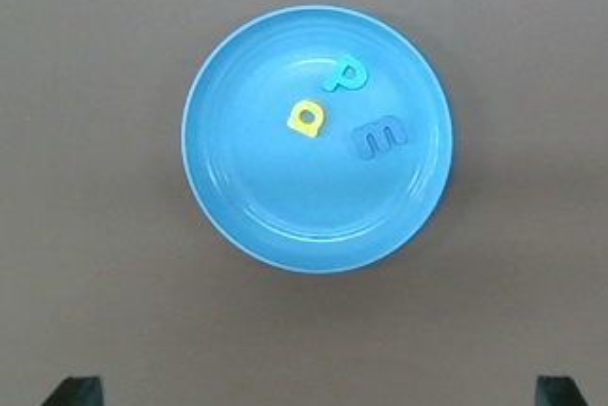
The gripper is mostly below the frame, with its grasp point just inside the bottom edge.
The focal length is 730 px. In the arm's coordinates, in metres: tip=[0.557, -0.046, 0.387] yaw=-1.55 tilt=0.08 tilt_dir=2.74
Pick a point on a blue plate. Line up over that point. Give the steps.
Blue plate: at (318, 116)
Where the gripper would land: (371, 115)
Offset right in the image: about -0.040 m
Offset up in the image: about 0.001 m
Image right, in the arm's axes = (cos(yaw), sin(yaw)) = (cos(-1.55), sin(-1.55)) = (0.021, -1.000)
Image up, in the arm's axes = (-sin(yaw), cos(yaw)) = (1.000, 0.021)
Move = offset right * image right + offset up * image up = -0.040 * (0.021, -1.000) + 0.001 * (1.000, 0.021) = (0.000, 0.040) m
Goal = tip + move = (0.557, -0.046) + (0.000, 0.040) = (0.557, -0.006) m
Distance to move = sqrt(0.000^2 + 0.040^2) = 0.040 m
Lined up to begin with (within 0.02 m)? 0.040 >= 0.02, so no
